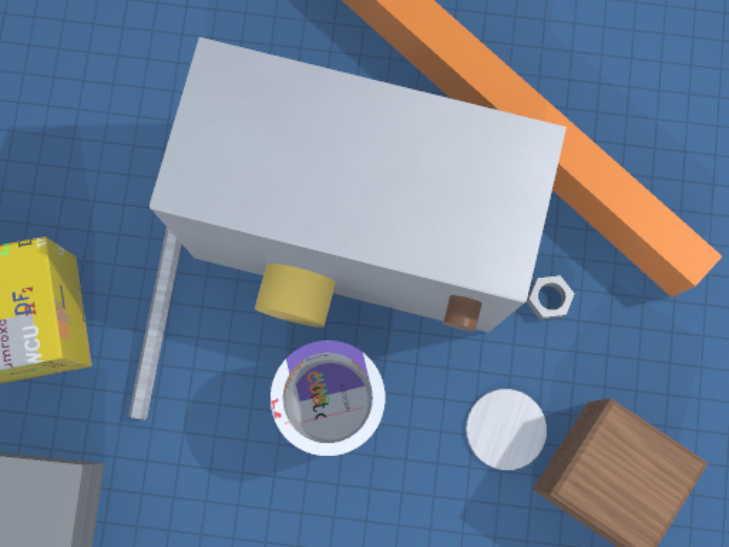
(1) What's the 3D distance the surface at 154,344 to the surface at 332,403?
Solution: 6.0 cm
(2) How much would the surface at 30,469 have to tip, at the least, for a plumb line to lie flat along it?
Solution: 90 deg
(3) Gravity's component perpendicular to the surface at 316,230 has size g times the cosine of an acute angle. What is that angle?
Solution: 0 deg
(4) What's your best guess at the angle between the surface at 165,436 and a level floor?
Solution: 0 deg
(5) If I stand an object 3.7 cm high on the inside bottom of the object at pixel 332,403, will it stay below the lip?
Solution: no
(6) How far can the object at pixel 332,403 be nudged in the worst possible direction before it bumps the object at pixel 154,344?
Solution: 4.2 cm
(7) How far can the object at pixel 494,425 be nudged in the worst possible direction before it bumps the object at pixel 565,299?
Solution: 2.5 cm
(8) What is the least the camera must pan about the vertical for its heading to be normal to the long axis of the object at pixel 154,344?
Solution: 81 deg
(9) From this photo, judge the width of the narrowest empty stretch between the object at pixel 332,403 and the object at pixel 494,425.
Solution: 2.9 cm
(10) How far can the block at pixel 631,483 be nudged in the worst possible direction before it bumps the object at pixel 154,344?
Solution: 12.5 cm
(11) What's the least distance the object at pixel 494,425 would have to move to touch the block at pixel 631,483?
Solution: 0.4 cm
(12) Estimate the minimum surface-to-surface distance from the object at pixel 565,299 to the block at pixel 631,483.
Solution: 2.9 cm
